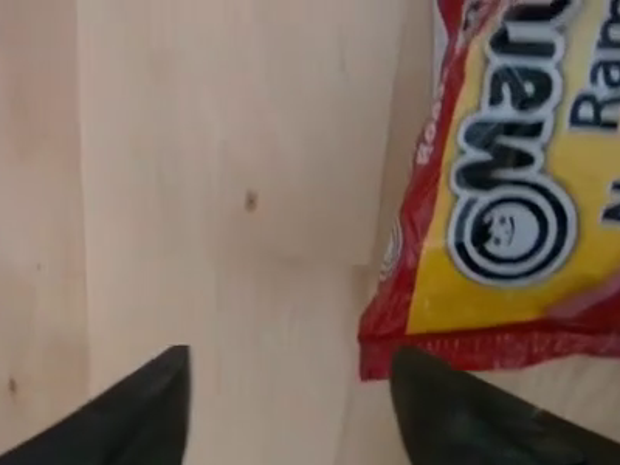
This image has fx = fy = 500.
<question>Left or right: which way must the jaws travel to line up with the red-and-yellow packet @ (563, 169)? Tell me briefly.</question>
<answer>From what I can see, right.</answer>
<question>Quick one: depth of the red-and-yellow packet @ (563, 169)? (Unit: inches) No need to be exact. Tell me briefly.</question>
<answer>Around 4 inches.</answer>
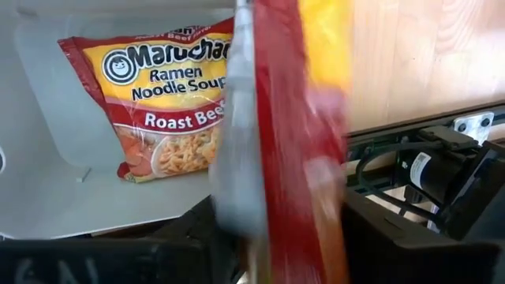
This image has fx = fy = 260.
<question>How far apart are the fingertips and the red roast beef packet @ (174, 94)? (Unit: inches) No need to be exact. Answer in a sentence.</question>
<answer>Distance is 4 inches.</answer>
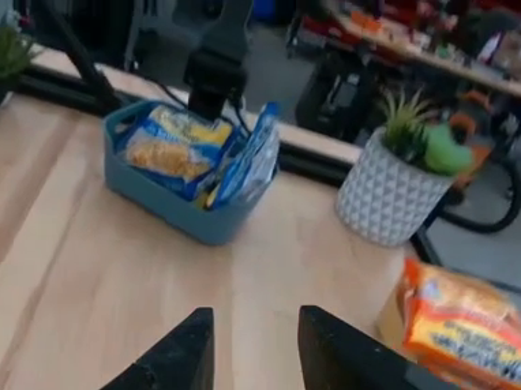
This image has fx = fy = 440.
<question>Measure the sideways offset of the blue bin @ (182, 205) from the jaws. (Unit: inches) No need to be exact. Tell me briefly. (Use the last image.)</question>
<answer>About 2 inches to the left.</answer>
